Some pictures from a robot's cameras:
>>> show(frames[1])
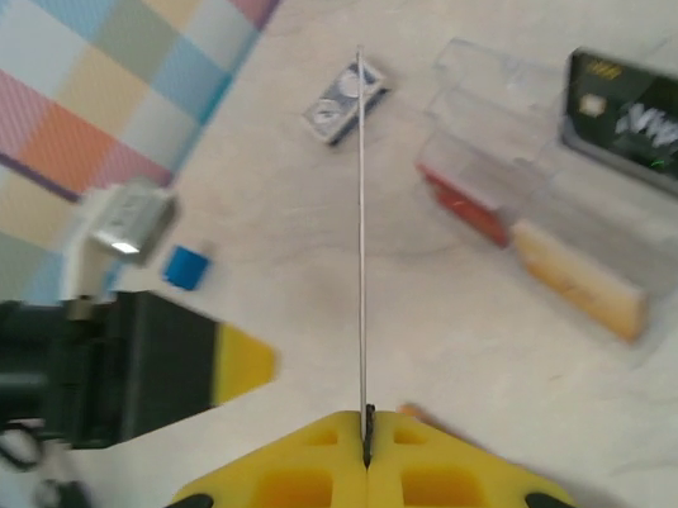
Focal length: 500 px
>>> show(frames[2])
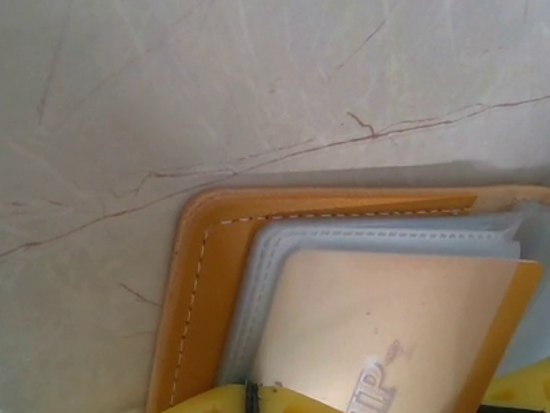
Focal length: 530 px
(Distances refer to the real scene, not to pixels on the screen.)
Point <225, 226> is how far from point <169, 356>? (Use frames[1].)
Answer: They're about 0.393 m apart.
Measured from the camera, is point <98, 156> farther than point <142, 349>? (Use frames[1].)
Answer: Yes
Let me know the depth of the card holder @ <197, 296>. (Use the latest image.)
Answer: Close to 0.080 m.
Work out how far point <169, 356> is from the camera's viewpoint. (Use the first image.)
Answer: The camera is 0.206 m from point <169, 356>.
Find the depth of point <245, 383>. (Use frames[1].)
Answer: It's 0.221 m away.
